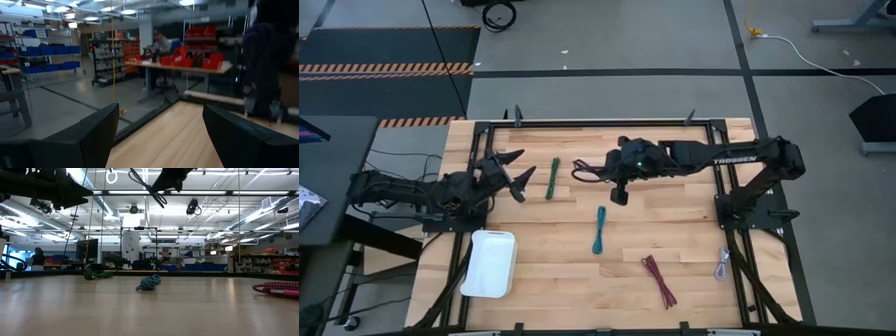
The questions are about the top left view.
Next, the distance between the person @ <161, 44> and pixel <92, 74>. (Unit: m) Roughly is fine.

3.0 m

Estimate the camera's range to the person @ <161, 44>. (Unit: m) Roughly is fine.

3.4 m

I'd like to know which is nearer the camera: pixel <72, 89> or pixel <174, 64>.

pixel <174, 64>

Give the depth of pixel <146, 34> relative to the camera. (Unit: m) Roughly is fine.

5.6 m

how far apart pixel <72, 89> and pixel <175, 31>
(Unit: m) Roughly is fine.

3.7 m

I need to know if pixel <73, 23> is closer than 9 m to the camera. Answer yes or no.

yes

